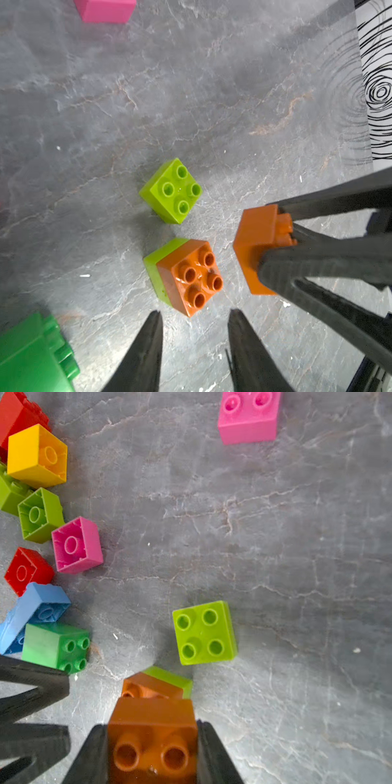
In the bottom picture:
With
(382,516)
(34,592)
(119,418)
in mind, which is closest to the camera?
(382,516)

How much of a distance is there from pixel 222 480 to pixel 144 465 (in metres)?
0.064

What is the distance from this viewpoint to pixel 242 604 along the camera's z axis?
0.162 metres

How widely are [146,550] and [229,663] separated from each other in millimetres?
94

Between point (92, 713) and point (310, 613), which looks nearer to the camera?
point (310, 613)

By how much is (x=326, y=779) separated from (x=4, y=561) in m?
0.308

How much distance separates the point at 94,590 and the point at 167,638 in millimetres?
75

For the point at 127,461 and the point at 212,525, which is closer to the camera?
the point at 212,525

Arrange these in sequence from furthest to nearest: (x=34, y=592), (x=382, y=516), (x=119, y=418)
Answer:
1. (x=119, y=418)
2. (x=34, y=592)
3. (x=382, y=516)

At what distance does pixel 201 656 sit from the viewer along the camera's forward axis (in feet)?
0.480

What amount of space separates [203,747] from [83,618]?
0.506 feet

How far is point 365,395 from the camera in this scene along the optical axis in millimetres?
153

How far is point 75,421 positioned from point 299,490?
7.71 inches

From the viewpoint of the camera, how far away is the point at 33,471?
18.8 centimetres

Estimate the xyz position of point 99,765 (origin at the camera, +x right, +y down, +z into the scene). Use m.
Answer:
(-0.029, 0.051, 0.070)

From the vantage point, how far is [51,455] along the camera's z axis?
193 millimetres

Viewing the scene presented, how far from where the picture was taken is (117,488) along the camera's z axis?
0.633ft

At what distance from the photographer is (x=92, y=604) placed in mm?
193

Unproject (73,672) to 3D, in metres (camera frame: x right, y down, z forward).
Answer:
(-0.097, 0.063, 0.179)

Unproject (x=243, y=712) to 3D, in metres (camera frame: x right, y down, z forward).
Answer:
(0.028, 0.071, 0.157)

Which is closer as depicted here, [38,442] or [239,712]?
[239,712]

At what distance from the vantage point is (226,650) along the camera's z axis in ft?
0.470

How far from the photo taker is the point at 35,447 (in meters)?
0.180
